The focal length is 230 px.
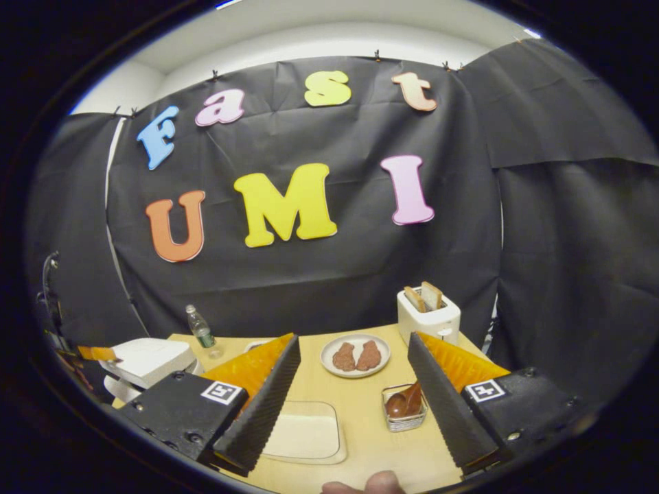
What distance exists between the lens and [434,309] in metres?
0.536

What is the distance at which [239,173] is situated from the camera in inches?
29.69

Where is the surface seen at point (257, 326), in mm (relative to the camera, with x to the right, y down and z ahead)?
(-308, 374, 835)

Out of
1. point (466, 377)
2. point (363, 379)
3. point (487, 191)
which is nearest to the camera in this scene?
point (466, 377)

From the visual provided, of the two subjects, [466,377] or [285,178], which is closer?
[466,377]

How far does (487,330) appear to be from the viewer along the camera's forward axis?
88.2cm

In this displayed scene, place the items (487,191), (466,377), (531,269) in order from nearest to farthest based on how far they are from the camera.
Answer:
(466,377)
(531,269)
(487,191)

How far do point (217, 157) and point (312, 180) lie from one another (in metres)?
0.412

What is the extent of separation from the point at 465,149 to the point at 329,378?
1.122 meters

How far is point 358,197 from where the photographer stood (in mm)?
807

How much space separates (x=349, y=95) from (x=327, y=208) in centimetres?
60.0

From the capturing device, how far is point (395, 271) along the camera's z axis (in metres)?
0.831

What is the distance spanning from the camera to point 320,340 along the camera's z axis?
0.687m

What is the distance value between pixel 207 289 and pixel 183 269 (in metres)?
0.142

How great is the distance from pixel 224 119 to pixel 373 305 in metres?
1.086

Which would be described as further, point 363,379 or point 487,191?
point 487,191

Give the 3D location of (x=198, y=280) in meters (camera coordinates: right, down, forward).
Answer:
(-0.543, 0.149, 0.783)

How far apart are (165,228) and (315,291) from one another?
0.693m

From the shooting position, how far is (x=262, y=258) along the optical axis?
0.815m

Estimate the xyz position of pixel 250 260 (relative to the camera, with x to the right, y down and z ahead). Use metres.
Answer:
(-0.302, 0.057, 0.811)

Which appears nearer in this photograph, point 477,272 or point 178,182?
point 178,182

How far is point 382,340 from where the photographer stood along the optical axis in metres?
0.594

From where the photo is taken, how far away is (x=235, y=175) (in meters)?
0.755
